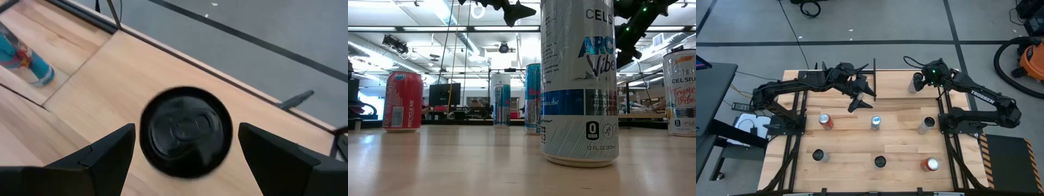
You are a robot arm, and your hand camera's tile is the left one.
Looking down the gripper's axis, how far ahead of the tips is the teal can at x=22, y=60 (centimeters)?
Close to 20.8cm.
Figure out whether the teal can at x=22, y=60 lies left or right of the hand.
Pretty sure it's left.
